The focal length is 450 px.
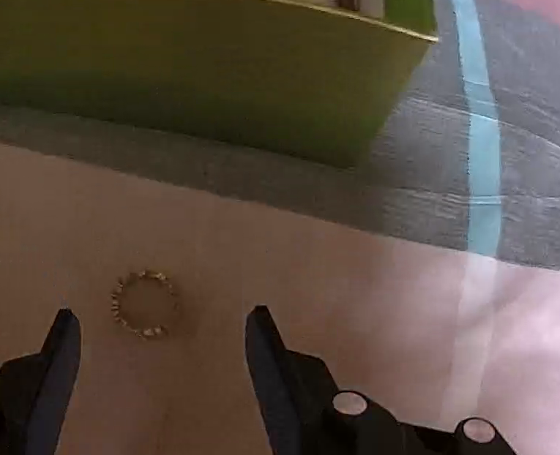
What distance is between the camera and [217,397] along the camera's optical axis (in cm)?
13.3

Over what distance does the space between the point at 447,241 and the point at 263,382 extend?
0.10 meters

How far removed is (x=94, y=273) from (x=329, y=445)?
0.10 metres

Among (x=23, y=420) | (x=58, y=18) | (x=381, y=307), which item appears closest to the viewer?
(x=23, y=420)

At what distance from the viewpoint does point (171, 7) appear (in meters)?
0.10

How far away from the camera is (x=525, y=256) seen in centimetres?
16.7

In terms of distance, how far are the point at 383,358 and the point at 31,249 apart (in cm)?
12.5

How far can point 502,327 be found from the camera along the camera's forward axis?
157 millimetres

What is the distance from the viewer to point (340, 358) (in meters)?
0.14

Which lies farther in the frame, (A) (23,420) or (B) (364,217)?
(B) (364,217)

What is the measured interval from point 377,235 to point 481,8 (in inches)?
5.99

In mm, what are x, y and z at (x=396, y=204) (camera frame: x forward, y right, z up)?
(163, 43, 8)

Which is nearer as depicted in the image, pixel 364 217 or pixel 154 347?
pixel 154 347

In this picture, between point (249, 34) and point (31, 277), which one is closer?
point (249, 34)

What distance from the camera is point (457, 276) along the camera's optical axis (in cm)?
15.9

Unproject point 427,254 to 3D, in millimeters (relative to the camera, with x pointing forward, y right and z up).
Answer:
(160, 55, -10)

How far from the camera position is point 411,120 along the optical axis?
176mm

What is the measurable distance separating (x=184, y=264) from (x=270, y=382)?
59 mm

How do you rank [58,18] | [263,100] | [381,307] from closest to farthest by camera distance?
[58,18], [263,100], [381,307]

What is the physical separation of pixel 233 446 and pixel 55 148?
0.12 metres

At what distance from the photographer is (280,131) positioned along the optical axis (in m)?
0.15

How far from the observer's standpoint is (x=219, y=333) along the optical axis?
139 mm

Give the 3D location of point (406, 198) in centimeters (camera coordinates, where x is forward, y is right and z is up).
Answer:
(16.5, 4.8, 1.0)
